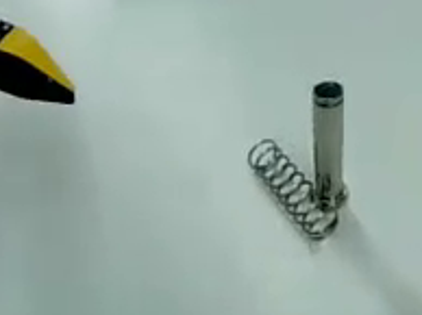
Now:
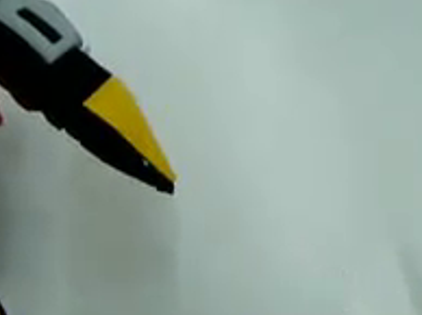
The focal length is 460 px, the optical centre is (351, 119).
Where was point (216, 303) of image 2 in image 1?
[125, 206]
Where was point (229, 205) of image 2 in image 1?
[129, 134]
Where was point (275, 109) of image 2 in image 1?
[161, 59]
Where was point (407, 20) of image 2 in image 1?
out of view
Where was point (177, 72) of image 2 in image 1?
[78, 54]
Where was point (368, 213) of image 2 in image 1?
[247, 114]
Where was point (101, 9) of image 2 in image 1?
hidden
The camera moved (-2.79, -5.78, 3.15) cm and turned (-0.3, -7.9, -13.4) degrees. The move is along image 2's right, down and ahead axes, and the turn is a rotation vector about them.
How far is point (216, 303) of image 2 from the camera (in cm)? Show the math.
Same point in image 1: (125, 206)
Lens distortion: too large to triangulate
Depth ≈ 17.0 cm
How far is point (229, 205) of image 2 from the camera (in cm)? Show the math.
Same point in image 1: (129, 134)
Lens distortion: too large to triangulate
Depth ≈ 20.8 cm
